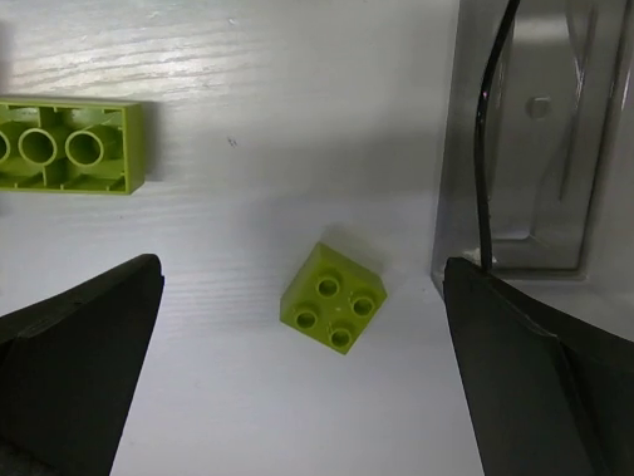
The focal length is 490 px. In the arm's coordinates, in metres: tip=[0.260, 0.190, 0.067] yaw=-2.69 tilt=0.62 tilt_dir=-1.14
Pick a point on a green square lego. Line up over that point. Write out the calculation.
Green square lego: pixel (332, 299)
Spot straight below the gripper: (305, 217)
Offset right in the picture ≈ 0.010 m
Offset up in the picture ≈ -0.028 m
Picture right, in the arm's axes = (cos(yaw), sin(yaw)) = (cos(-2.69), sin(-2.69)) = (-0.900, -0.436)
Picture up, in the arm's axes = (-sin(yaw), cos(yaw)) = (0.436, -0.900)
Move = offset right × picture right + offset up × picture up = 0.010 × (-0.900, -0.436) + (-0.028) × (0.436, -0.900) = (-0.021, 0.021) m
Target = tip + move = (0.260, 0.190) + (-0.021, 0.021) = (0.239, 0.211) m
Distance to move = √((-0.021)² + 0.021²) = 0.030 m
Lined up to begin with (within 0.02 m)? 0.030 ≥ 0.02, so no
